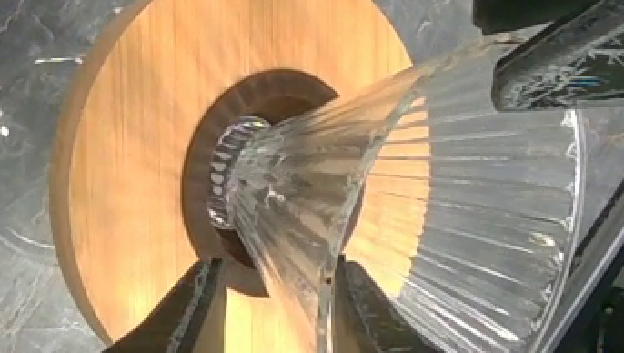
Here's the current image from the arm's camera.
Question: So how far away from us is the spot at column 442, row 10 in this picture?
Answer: 18 in from the camera.

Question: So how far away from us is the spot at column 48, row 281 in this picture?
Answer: 13 in from the camera.

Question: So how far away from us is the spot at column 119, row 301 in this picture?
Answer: 7 in from the camera.

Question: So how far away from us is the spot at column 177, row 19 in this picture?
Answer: 7 in from the camera.

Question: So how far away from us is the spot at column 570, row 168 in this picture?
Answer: 7 in from the camera.

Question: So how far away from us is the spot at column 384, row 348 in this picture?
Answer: 4 in from the camera.

